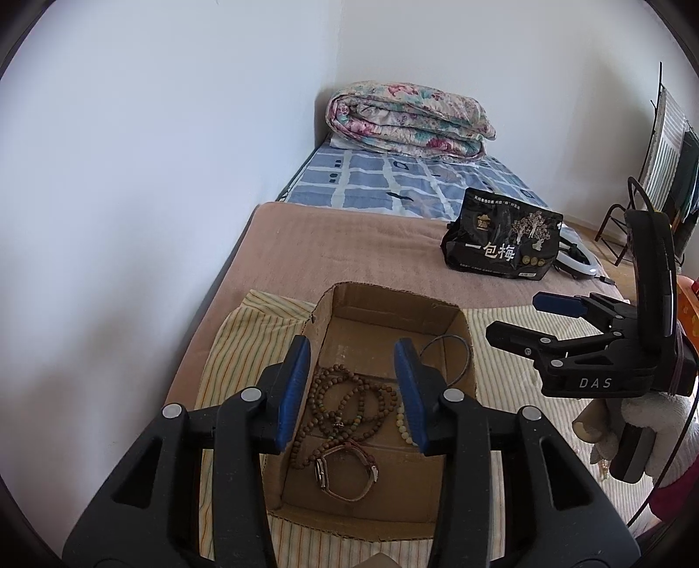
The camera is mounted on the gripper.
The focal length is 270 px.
### Distance of the black snack bag at (503, 240) relative to the white wall at (153, 175), in metres?
About 0.539 m

### does the brown-strapped watch at (350, 474) sit further than 0.09 m away from the lens
Yes

### Does the open cardboard box at (450, 315) lie farther from the camera than the black snack bag at (503, 240)?
No

